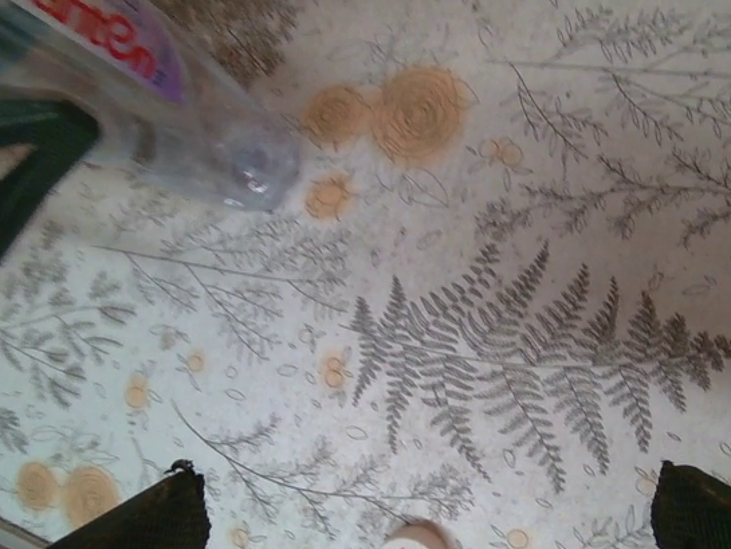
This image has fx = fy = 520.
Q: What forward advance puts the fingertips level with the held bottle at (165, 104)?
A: 109 mm
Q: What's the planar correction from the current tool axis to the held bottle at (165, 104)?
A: 85 mm left, 59 mm up
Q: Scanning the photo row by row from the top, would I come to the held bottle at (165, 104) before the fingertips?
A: yes
